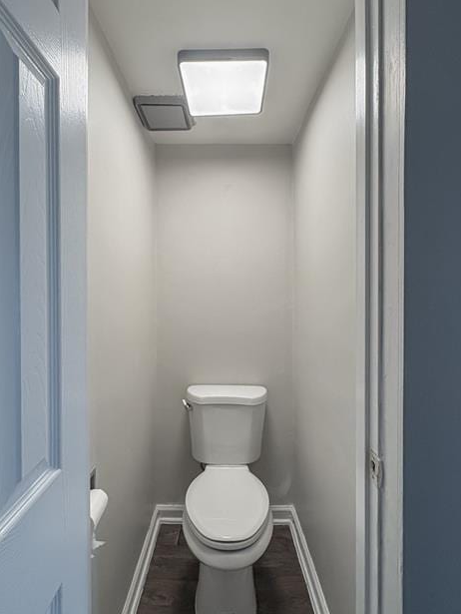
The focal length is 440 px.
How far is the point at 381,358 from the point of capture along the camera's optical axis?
77cm

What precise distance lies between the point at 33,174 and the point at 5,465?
1.20 feet

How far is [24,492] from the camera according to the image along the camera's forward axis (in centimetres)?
55

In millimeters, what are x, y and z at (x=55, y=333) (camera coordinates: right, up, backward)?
(-255, -40, -646)

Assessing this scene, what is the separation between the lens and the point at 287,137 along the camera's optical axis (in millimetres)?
2558

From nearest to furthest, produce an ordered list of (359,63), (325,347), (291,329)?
(359,63)
(325,347)
(291,329)

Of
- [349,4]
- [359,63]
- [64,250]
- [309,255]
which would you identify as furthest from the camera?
[309,255]

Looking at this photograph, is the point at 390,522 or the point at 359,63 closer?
the point at 390,522

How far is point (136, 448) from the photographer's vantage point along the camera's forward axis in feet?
6.69

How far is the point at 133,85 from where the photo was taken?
77.4 inches

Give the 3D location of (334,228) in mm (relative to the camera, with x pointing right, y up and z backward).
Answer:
(403, 303, -1699)

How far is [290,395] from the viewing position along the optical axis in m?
2.63

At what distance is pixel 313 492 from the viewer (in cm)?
202

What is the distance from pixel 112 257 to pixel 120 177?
366mm

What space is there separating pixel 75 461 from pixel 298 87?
1863 mm

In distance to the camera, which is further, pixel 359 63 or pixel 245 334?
pixel 245 334

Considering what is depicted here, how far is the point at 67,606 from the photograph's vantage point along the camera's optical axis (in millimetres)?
668

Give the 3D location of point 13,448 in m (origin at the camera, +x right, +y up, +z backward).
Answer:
(-0.26, -0.17, -0.52)

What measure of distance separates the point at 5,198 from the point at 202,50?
1.46 m

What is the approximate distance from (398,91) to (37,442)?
77 cm

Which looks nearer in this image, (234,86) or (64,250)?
(64,250)

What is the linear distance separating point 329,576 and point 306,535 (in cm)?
50

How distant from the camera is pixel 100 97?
1537 mm
